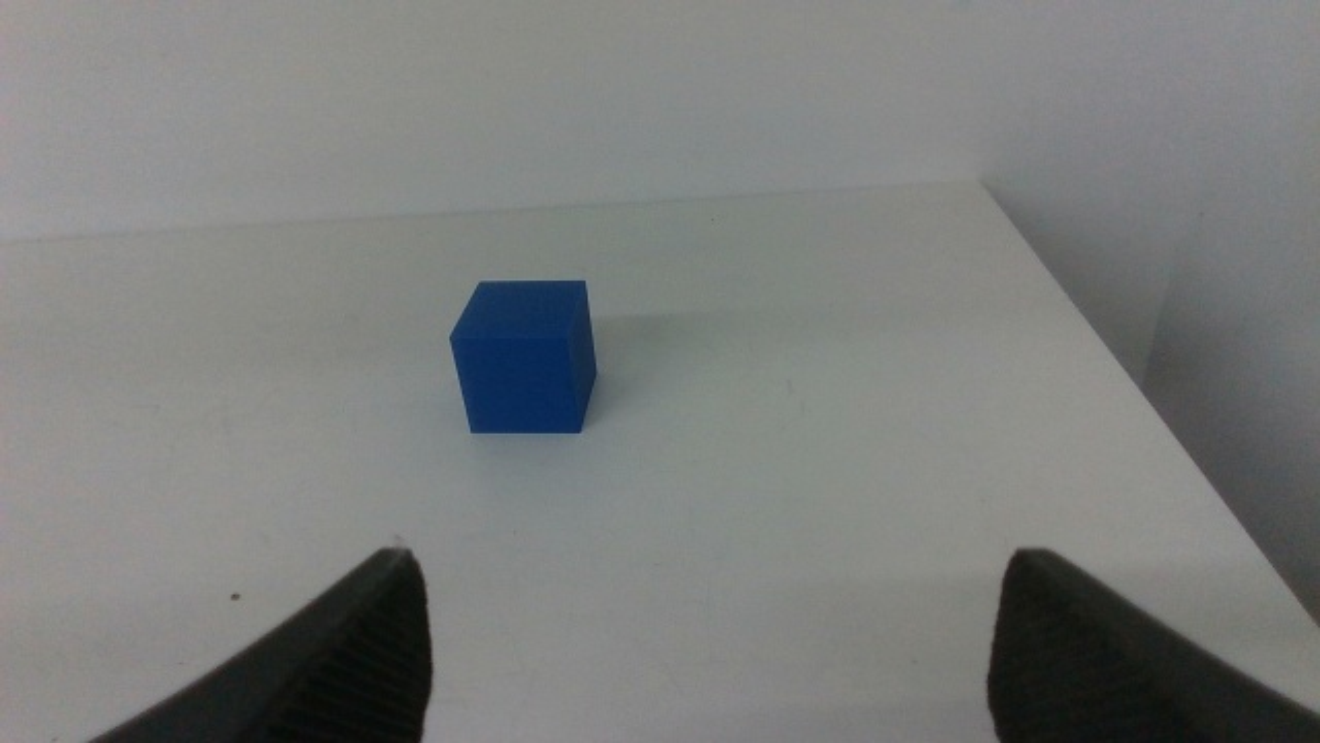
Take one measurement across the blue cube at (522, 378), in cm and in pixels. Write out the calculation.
Actual size ≈ 6.8 cm
Edge pixels: (522, 281), (522, 432)
Apparent size = 432 - 281 = 151 px
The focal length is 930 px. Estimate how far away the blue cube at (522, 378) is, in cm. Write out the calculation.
Distance = focal length × actual size / apparent size = 930 × 6.8 / 151 = 41.9 cm
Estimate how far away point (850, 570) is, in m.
0.334
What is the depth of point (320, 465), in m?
0.402
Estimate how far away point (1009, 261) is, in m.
0.524
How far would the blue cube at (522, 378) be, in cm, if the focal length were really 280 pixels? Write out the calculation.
Distance = focal length × actual size / apparent size = 280 × 6.8 / 151 = 12.6 cm
